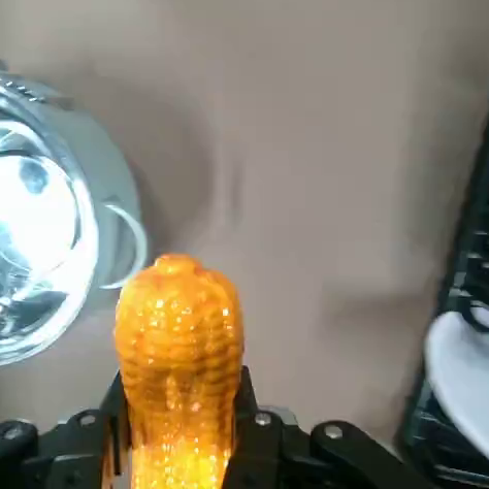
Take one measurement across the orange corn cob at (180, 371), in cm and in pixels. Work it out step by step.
Real span ≈ 3.6 cm
Opposite edges: (121, 371), (239, 371)
Apparent span = 239 - 121 = 118 px
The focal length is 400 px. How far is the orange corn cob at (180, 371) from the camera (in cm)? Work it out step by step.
Distance = focal length × real span / apparent span = 400 × 3.6 / 118 = 12.2 cm
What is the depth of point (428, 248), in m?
0.41
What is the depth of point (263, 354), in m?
0.46
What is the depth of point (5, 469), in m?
0.09
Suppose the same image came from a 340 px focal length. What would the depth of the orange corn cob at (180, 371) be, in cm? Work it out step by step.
Distance = focal length × real span / apparent span = 340 × 3.6 / 118 = 10.4 cm
